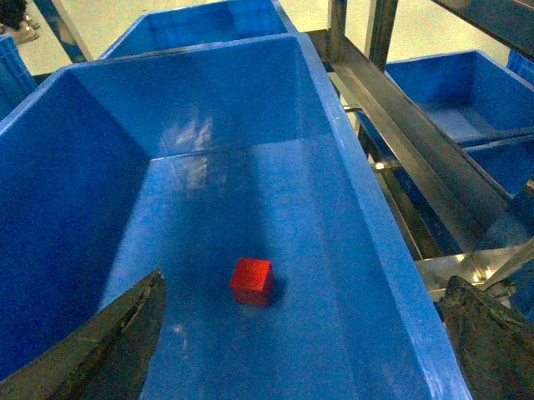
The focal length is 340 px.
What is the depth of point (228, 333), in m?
0.334
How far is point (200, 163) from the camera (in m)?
0.560
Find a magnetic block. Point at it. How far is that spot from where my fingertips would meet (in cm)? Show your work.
Where the fingertips would meet: pixel (305, 283), depth ~ 10.1 cm
Magnetic block: pixel (252, 281), depth ~ 32.5 cm
Ahead = object depth - fingertip depth = 32.5 - 10.1 = 22.4 cm
Right of the fingertips ~ -3.2 cm
Down from the fingertips ~ 4.8 cm
Distance = sqrt(ahead**2 + right**2 + down**2) = sqrt(22.4**2 + (-3.2)**2 + 4.8**2) = 23.1 cm
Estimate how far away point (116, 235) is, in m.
0.462
